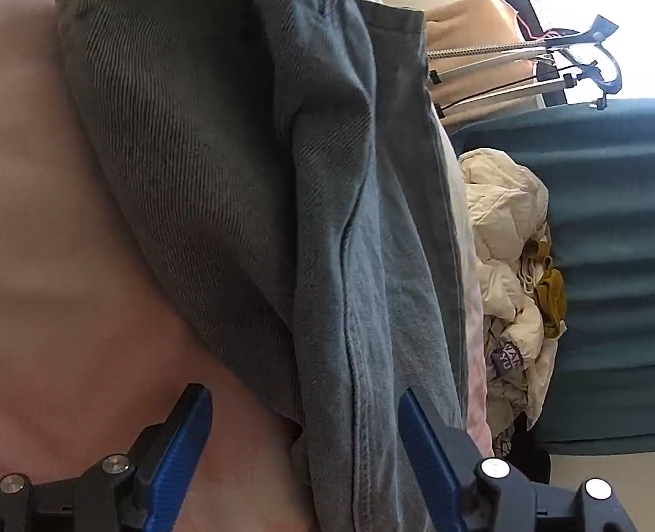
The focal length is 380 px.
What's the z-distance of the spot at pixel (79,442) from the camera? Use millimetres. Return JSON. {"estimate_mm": 79}
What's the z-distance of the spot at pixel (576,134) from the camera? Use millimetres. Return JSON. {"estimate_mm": 1002}
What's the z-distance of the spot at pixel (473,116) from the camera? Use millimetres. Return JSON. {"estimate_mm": 1152}
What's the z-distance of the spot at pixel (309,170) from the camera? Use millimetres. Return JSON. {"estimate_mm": 112}
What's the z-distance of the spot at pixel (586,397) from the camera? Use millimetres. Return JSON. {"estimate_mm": 1433}
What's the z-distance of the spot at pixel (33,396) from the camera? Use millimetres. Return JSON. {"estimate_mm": 70}
